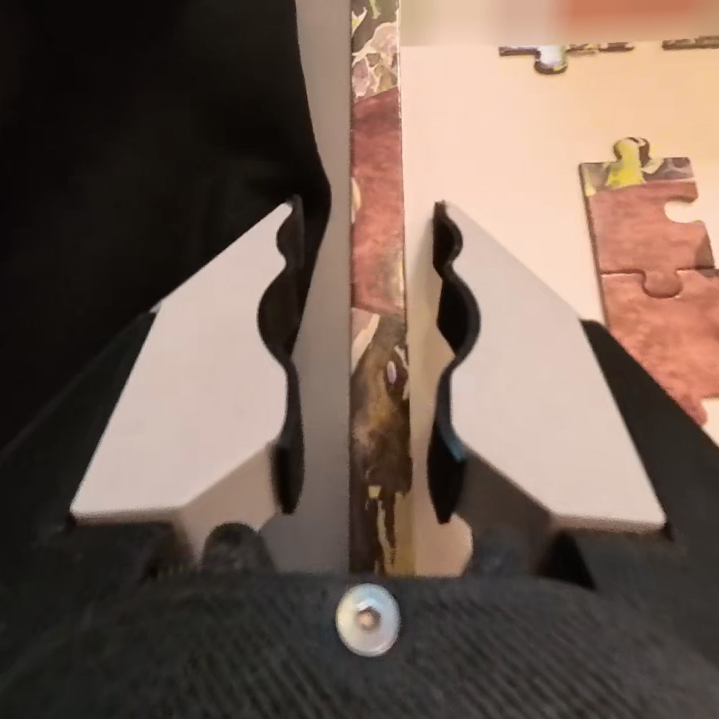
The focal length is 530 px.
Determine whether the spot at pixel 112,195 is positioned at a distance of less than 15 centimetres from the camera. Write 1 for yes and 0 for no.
1
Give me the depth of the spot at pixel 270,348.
9.6 centimetres
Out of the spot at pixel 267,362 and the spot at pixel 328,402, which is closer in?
The spot at pixel 267,362
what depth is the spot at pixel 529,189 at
14.9 centimetres
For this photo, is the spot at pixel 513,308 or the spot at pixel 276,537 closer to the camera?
The spot at pixel 513,308
